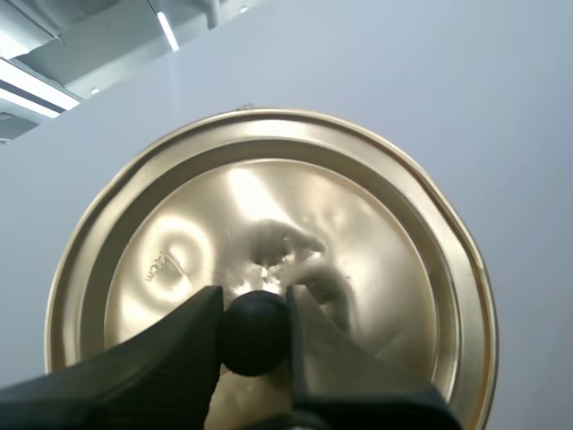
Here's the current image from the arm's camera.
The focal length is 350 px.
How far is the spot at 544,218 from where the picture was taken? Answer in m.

0.363 m

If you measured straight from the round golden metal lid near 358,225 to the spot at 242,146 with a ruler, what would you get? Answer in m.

0.062 m

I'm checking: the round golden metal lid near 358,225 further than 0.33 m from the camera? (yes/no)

No

